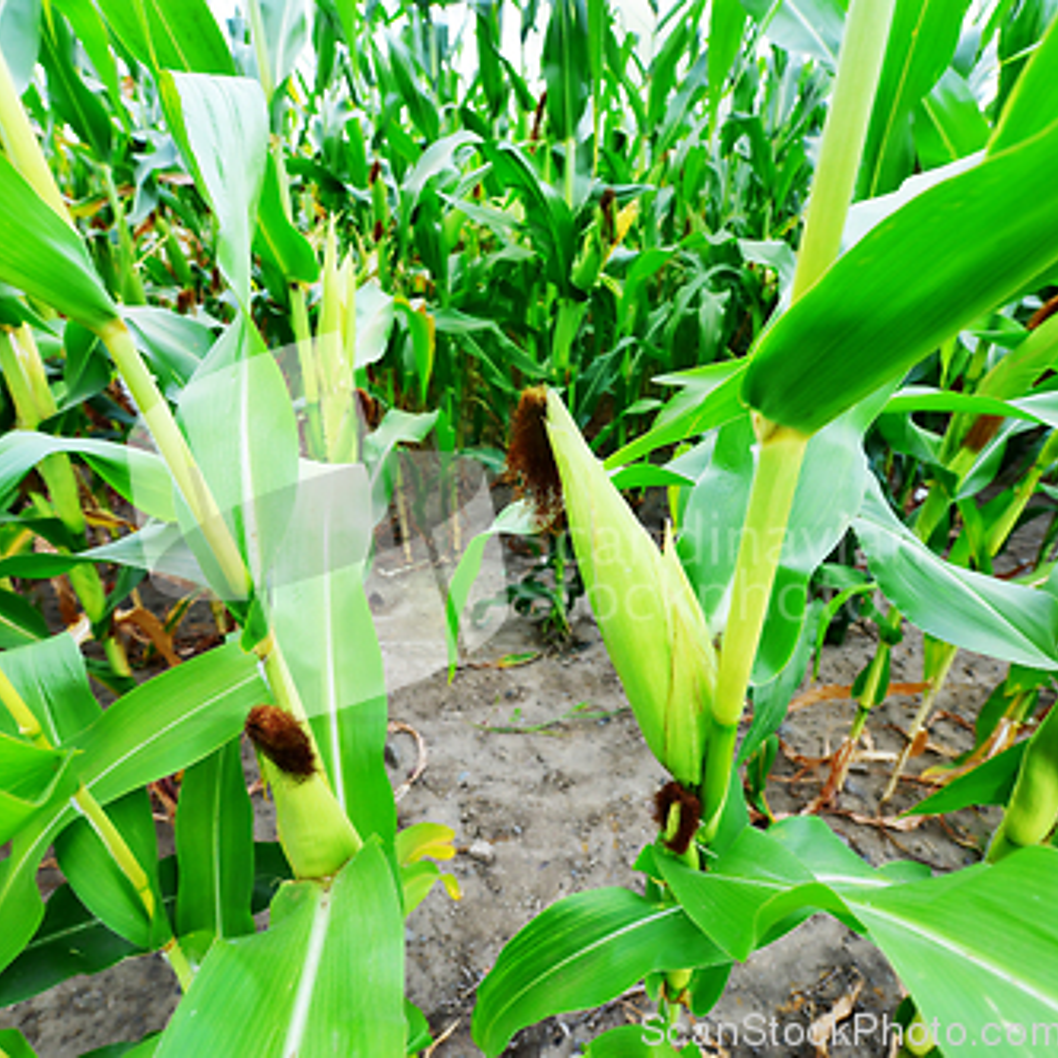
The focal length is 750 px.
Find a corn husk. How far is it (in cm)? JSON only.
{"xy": [640, 605], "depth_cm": 42.5}
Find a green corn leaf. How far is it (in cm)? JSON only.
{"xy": [335, 637], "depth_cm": 49.3}
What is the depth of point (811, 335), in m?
0.275
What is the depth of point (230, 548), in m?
0.414
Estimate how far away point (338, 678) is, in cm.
48.7
